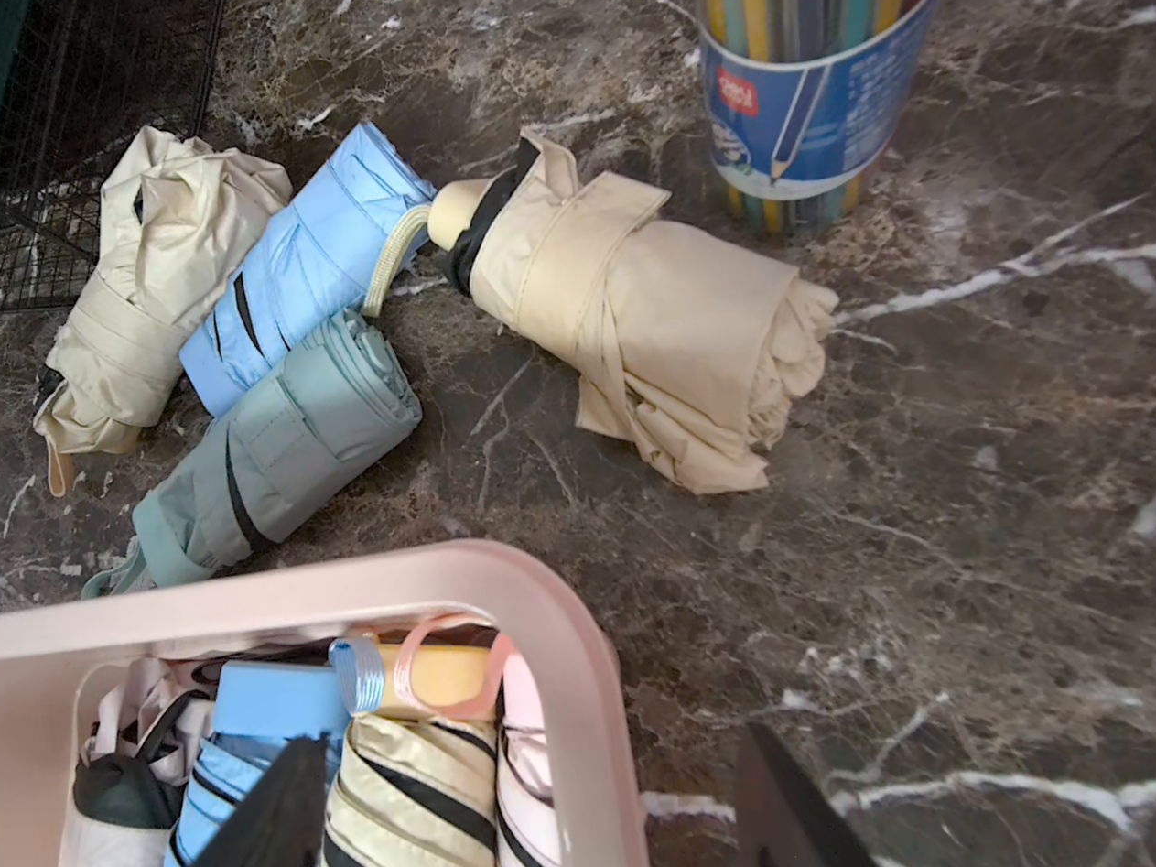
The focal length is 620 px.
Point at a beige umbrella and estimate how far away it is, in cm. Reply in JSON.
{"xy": [687, 326], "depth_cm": 20.7}
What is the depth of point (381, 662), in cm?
21.8
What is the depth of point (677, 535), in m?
0.252
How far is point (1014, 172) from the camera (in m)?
0.233
